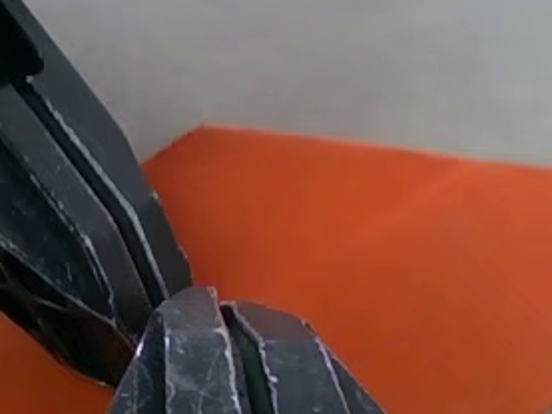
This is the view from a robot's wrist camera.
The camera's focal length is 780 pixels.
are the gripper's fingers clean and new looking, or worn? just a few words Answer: worn, scratched and scuffed
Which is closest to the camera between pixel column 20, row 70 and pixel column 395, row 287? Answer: Pixel column 20, row 70, it seems.
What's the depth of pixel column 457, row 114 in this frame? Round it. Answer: Approximately 16 cm.
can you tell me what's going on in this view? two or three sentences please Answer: two dark, scuffed gripper fingers come in from the left and bottom of the view. behind them is a flat, bright orange surface with a visible corner, and past that is a plain grey area. nothing seems to be held between the fingers.
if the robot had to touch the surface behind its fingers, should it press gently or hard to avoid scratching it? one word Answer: gently
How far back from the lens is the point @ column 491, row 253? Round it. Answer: Looks like 13 cm.
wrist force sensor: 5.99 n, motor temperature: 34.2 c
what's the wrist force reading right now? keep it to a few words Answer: 5.99 n
